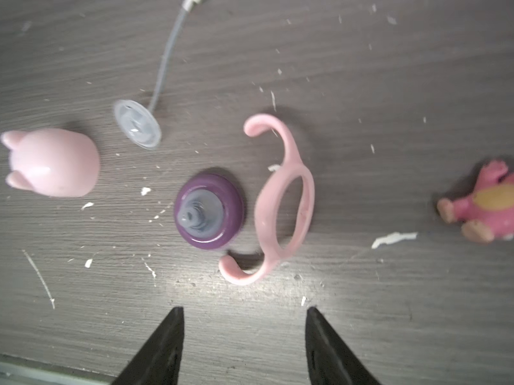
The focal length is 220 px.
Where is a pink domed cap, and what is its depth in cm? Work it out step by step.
Location: (54, 163)
Edges: (50, 128), (50, 196)
Size in pixels = 196 - 128 = 68 px
Real size: about 6.3 cm
Depth = focal length * real size / size in pixels = 220 * 6.3 / 68 = 20.4 cm
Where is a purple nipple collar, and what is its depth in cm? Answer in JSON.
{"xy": [209, 211], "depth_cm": 18.9}
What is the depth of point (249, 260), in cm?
20.4
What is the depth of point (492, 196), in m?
0.14
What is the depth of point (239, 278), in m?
0.20
